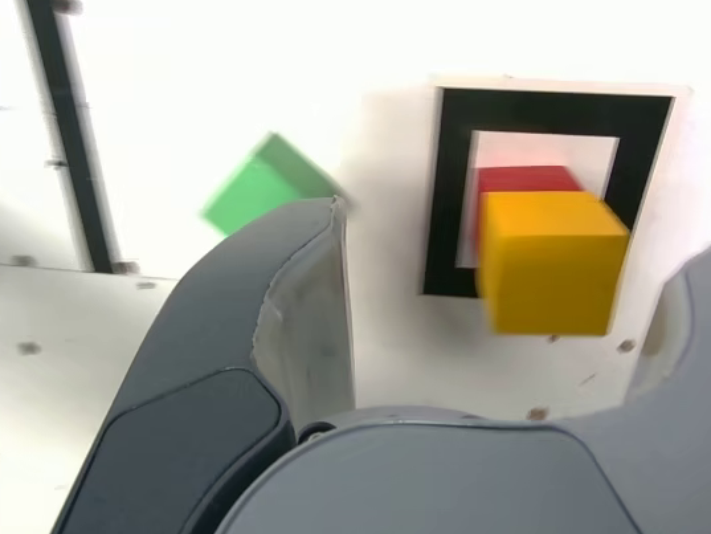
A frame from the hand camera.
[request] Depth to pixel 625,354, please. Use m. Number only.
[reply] 0.282
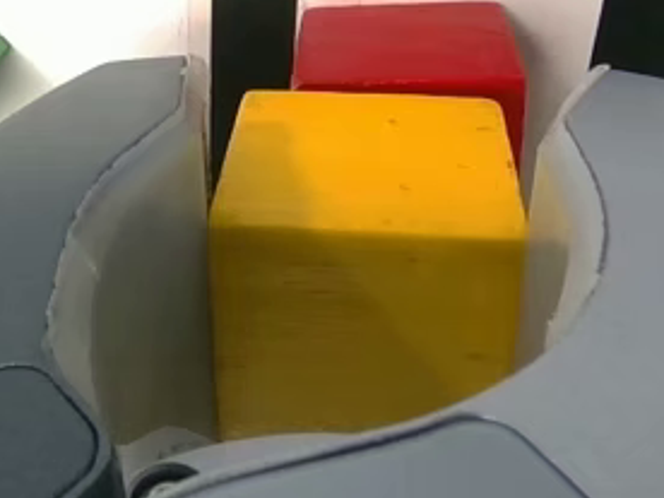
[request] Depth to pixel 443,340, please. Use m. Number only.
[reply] 0.126
